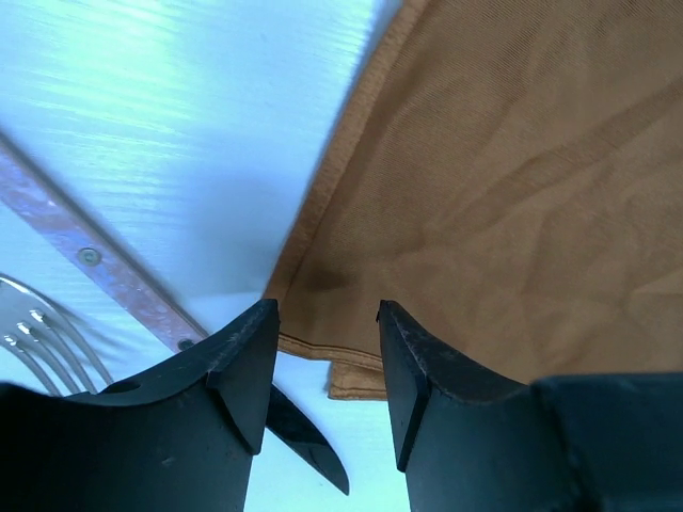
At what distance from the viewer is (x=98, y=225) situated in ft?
0.45

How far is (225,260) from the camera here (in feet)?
0.50

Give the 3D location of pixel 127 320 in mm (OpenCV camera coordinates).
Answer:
(-80, 22, 154)

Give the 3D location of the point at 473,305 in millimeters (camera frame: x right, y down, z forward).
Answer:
(58, 20, 188)

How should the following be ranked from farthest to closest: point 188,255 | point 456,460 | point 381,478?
point 381,478
point 188,255
point 456,460

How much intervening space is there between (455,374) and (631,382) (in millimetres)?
51

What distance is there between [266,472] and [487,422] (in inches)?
7.04

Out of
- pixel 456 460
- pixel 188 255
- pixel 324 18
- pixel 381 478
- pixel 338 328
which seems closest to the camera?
pixel 456 460

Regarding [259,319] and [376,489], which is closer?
[259,319]

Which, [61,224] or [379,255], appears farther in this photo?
[379,255]

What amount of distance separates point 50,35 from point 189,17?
3.7 centimetres

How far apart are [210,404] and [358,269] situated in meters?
0.09

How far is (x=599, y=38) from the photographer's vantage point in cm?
14.5

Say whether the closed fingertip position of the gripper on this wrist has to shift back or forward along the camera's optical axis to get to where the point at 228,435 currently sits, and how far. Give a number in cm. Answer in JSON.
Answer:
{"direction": "back", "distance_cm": 4.0}

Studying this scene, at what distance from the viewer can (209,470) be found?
91mm

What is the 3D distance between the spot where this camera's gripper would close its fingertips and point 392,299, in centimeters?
3.7

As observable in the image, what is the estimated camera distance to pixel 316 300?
0.553 ft

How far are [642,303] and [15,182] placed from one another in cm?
26.8

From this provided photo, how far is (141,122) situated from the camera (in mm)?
126

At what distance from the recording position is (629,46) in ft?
0.49

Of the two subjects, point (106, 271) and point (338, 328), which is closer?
point (106, 271)

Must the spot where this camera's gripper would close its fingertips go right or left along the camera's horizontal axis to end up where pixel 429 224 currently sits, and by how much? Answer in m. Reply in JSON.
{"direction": "right", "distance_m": 0.039}

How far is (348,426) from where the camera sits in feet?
0.67

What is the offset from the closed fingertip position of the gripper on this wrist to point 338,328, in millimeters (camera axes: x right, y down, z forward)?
(3, 12, 27)

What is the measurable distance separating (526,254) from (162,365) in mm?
152

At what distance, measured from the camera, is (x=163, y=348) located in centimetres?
16.2

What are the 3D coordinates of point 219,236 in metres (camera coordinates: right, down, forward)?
(-0.044, -0.009, 0.148)
